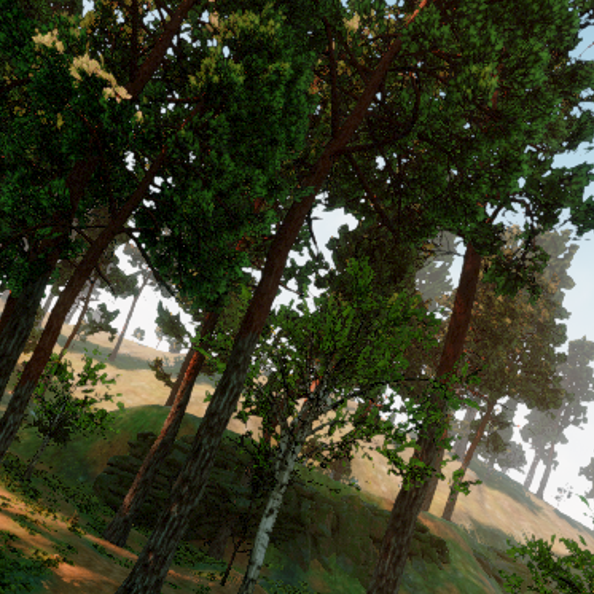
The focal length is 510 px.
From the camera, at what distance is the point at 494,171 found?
2145 cm

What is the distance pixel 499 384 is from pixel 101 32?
4879 cm

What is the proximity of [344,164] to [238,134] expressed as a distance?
542 inches

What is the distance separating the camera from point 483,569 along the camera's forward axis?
1857 inches

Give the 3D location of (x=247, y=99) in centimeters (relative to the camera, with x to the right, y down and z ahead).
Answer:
(-171, -627, 1686)

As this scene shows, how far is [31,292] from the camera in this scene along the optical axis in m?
15.7

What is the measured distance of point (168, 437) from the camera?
25.7 m

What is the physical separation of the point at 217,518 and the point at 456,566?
21.8m

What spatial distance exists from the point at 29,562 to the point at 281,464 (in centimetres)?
1150

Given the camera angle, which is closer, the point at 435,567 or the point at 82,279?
the point at 82,279

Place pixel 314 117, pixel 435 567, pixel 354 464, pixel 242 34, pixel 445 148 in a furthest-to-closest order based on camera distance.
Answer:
1. pixel 354 464
2. pixel 435 567
3. pixel 314 117
4. pixel 445 148
5. pixel 242 34

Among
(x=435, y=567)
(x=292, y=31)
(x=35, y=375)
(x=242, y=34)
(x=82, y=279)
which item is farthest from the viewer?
(x=435, y=567)

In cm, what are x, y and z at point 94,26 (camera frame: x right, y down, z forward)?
(-946, -1243, 2354)

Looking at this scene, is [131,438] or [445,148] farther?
[131,438]

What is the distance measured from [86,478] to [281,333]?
18.9m

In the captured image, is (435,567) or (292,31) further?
(435,567)

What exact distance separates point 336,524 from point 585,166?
97.1ft

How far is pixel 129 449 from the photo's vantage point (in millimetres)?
36135

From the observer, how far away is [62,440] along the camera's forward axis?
103 ft

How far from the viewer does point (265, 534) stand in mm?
21689

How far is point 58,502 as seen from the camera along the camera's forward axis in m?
25.1

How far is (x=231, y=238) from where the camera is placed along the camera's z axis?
16109mm

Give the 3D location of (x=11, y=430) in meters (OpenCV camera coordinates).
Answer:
(-7.60, 3.56, 12.41)
